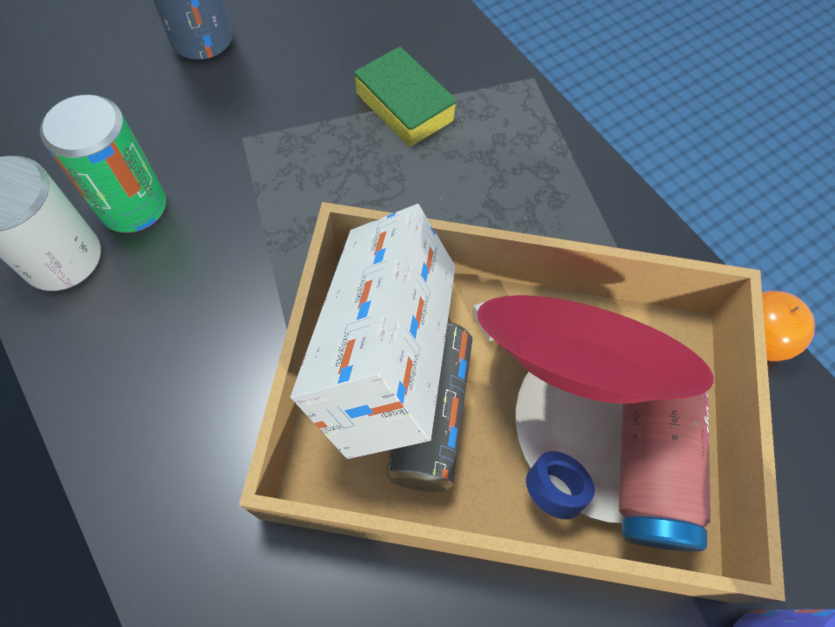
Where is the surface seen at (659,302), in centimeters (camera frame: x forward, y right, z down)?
(60.4, 22.8, -1.0)

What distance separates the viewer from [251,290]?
1.986 ft

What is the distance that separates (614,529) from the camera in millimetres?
520

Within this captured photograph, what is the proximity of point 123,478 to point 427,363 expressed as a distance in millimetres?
276

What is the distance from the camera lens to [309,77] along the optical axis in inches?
28.36

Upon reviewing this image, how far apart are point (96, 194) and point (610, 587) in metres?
0.545

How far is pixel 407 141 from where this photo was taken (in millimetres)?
676

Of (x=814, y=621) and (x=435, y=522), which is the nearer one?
(x=814, y=621)

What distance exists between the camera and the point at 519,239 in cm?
55.1

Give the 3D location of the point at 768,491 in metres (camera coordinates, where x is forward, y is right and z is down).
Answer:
(0.466, 0.255, 0.129)

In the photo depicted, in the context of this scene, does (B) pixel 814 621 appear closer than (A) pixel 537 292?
Yes

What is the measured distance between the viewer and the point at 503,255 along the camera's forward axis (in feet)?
1.884

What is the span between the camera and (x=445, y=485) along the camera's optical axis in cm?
49.4

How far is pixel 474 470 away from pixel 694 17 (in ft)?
6.933

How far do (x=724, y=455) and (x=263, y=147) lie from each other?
53.1cm

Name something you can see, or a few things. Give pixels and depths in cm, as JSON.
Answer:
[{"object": "sponge", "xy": [404, 96], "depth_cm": 67.1}]

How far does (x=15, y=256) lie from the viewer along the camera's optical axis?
536 millimetres
